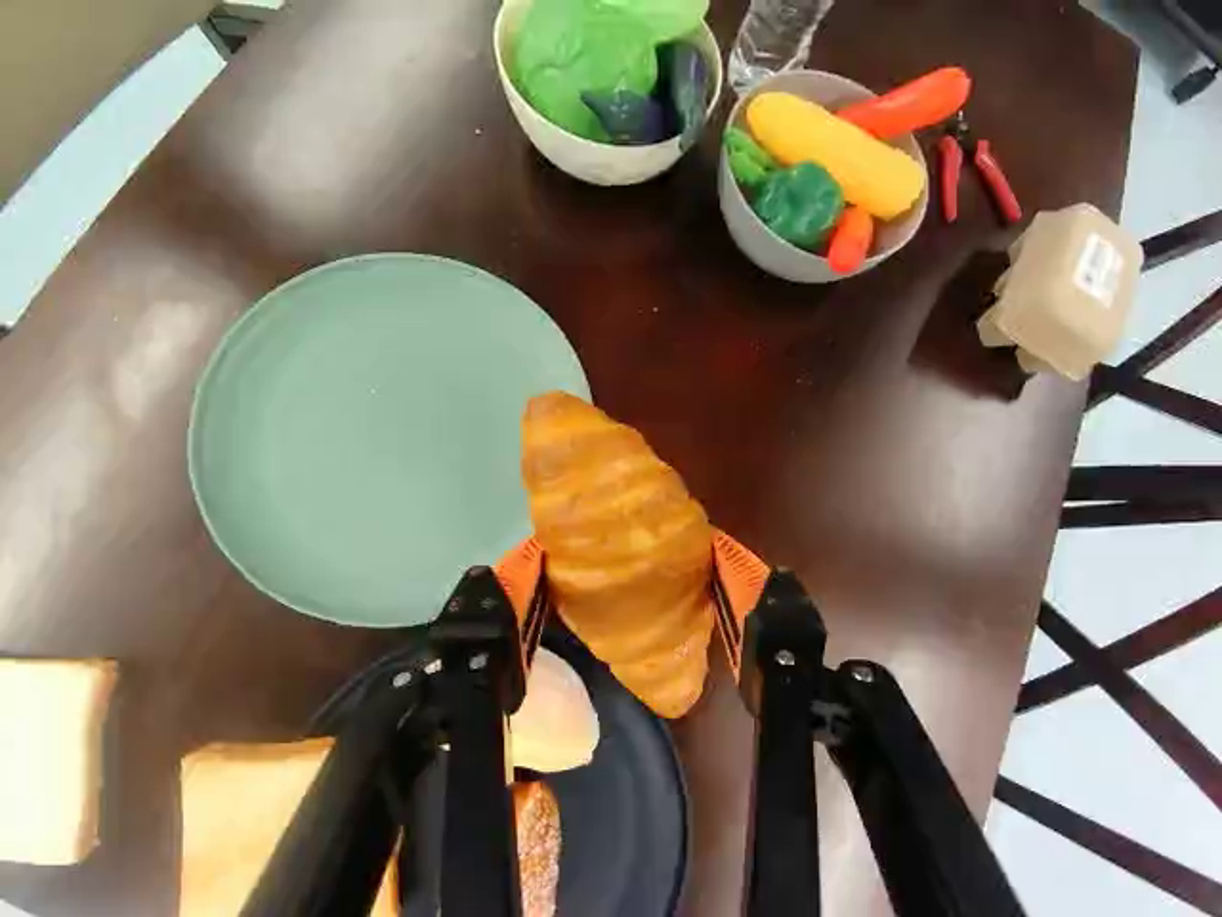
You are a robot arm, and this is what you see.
Operator: Estimate the physical length of the croissant from the picture. [centimetres]
Robot: It's 13.2 cm long.
Operator: Tell me the width of the croissant in the real world. [centimetres]
Robot: My estimate is 6.3 cm.
Operator: Distance of the dark plate @ (640,824) from the lens? [centimetres]
Robot: Estimated at 30.3 cm.
Operator: Give the depth of the dark table relative to the camera. [centimetres]
Robot: Roughly 38.0 cm.
